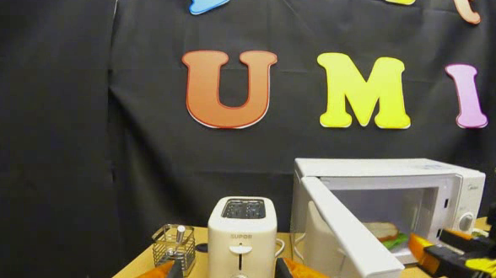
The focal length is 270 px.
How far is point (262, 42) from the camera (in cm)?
82.7
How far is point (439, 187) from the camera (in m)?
0.40
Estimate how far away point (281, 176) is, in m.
0.81
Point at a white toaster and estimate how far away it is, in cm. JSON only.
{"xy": [242, 243], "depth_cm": 40.3}
